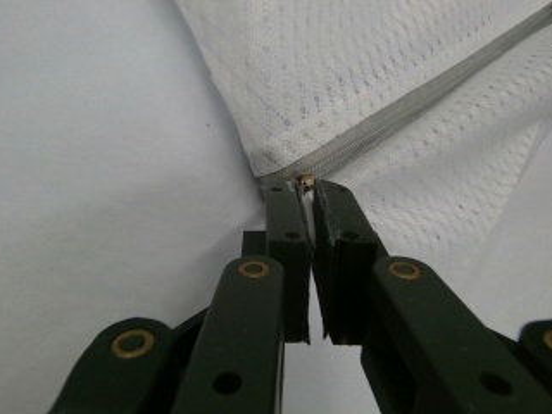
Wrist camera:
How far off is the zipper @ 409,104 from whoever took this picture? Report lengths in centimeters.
Approx. 16.5 cm
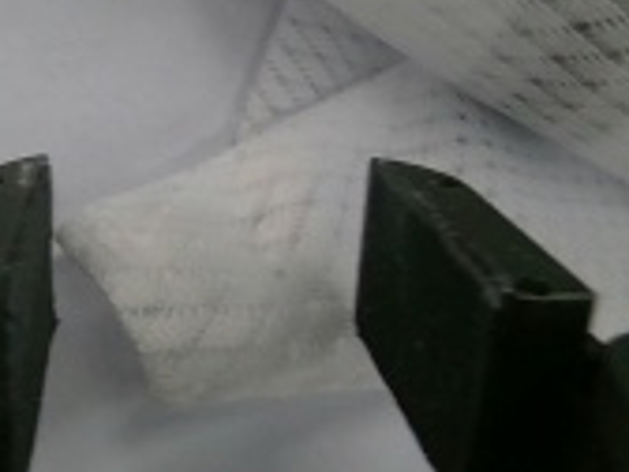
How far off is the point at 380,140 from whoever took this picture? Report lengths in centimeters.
Approx. 13.8 cm
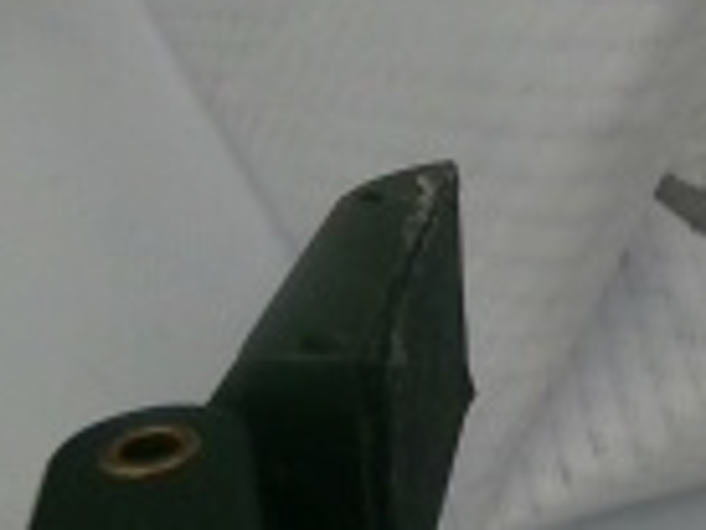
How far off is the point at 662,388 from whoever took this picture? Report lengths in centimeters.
Approx. 16.6 cm
